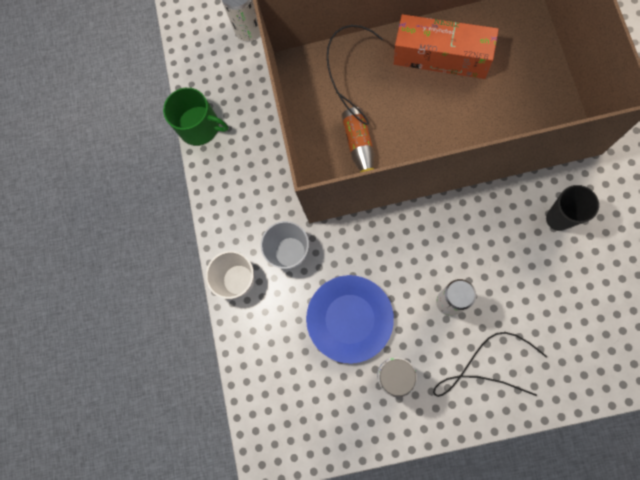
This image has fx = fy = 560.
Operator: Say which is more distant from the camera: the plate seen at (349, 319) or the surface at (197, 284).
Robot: the surface at (197, 284)
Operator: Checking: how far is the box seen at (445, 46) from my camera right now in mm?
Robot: 1100 mm
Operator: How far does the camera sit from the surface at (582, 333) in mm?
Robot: 1037 mm
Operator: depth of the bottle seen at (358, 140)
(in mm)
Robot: 1106 mm
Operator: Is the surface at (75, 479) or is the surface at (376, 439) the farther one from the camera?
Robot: the surface at (75, 479)
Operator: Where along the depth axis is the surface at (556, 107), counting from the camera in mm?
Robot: 1132 mm
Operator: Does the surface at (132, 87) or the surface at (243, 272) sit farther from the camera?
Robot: the surface at (132, 87)
